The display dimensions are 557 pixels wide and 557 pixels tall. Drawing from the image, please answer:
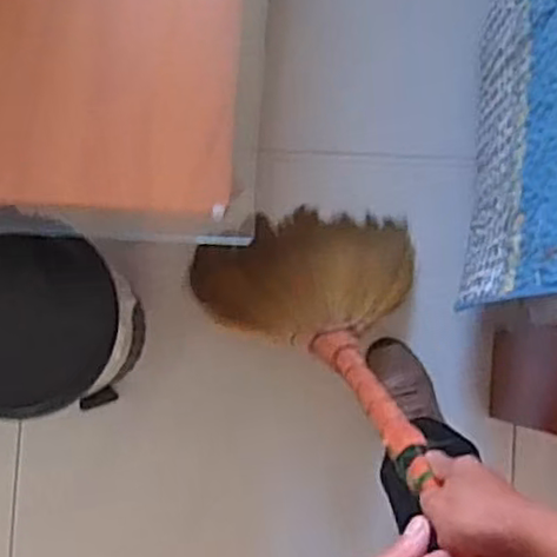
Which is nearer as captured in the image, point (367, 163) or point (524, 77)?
point (524, 77)

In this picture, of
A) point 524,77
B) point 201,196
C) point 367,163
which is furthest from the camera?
point 367,163

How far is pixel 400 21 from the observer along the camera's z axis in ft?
4.807

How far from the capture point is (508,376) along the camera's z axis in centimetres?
117.4

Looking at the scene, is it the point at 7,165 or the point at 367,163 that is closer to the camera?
the point at 7,165

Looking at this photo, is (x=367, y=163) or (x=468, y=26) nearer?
(x=367, y=163)

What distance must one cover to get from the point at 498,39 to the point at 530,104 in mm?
202

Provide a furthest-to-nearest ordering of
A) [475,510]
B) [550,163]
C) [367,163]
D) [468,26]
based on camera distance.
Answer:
[468,26]
[367,163]
[550,163]
[475,510]

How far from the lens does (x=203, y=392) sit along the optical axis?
1.220 meters

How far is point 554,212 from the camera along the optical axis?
84.1cm

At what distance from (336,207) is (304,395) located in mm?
300

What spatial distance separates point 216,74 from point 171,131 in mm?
75

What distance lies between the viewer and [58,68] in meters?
0.813

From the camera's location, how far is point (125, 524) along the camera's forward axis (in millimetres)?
1226

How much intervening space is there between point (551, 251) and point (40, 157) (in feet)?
1.789

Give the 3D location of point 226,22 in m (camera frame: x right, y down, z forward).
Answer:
(-0.055, -0.262, 0.810)

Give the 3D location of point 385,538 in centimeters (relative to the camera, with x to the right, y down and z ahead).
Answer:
(15.5, 38.0, 111.4)

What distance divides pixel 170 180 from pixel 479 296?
0.453 meters

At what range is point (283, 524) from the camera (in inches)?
47.05

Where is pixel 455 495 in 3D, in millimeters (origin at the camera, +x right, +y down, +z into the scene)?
(124, 153, 543)

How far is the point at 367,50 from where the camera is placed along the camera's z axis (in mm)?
1426

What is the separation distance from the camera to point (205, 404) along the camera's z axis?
1.223 metres

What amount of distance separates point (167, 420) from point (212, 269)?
26.2cm
